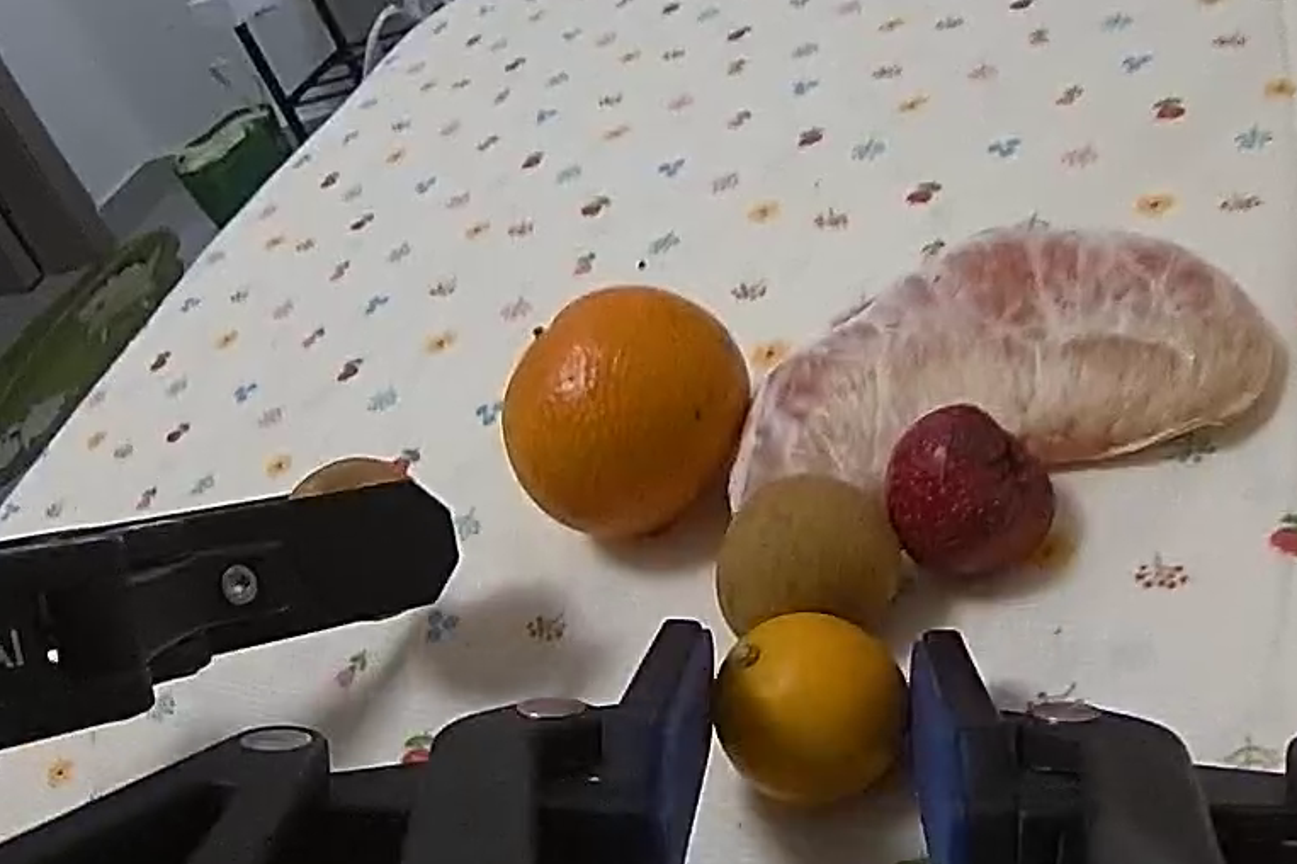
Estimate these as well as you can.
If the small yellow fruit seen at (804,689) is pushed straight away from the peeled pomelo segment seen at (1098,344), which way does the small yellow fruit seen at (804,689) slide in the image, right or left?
Left.
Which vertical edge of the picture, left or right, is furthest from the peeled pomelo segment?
Left.
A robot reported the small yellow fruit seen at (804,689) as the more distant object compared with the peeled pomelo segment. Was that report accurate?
No.
